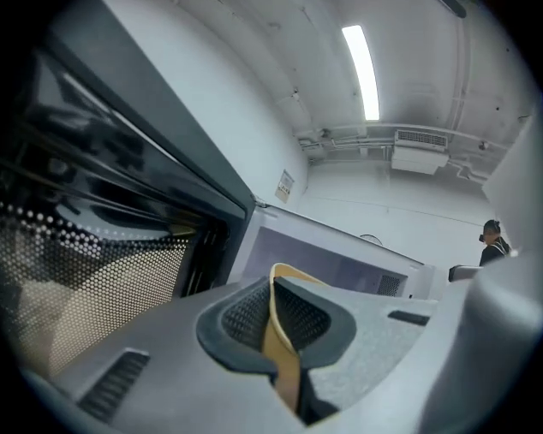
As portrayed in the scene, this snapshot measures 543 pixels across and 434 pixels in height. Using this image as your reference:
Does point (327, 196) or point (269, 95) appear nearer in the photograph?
point (269, 95)

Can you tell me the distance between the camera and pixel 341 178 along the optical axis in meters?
2.679

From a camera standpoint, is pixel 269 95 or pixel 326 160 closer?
pixel 269 95

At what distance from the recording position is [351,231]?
7.475ft

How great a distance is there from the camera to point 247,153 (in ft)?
5.655

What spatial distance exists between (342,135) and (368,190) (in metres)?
1.252

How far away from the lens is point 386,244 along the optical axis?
6.033ft

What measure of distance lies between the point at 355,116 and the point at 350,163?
1107 mm

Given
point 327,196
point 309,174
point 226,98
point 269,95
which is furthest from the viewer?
point 309,174

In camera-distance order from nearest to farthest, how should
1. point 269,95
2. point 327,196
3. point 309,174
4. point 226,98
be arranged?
1. point 226,98
2. point 269,95
3. point 327,196
4. point 309,174

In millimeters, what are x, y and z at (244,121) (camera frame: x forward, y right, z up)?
(1534, -379, 1332)

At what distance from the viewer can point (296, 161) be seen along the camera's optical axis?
8.911 ft

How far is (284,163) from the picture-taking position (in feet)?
7.893

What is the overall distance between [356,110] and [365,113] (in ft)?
1.843

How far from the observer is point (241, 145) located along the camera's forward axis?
63.59 inches

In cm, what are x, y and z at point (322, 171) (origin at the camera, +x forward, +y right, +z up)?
(301.3, 128.5, 114.4)

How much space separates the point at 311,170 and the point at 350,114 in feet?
5.480

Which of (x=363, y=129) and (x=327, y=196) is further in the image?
(x=327, y=196)

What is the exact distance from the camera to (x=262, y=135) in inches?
72.23

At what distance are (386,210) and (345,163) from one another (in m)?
1.436

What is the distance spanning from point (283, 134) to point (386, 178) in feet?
7.508

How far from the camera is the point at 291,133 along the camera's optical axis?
2374 mm

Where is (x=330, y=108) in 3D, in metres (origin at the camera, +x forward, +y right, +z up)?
(1.768, 1.055, 1.952)
